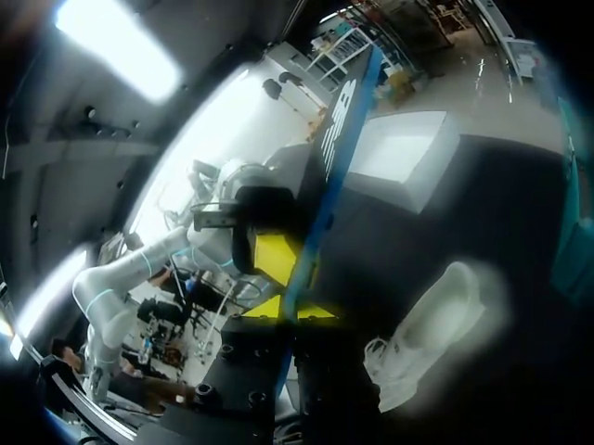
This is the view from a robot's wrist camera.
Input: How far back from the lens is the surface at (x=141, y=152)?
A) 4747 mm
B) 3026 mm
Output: B
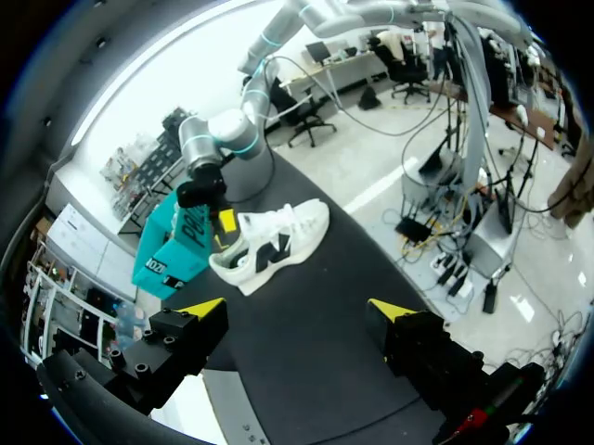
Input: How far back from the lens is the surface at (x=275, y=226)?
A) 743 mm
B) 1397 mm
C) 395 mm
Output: C
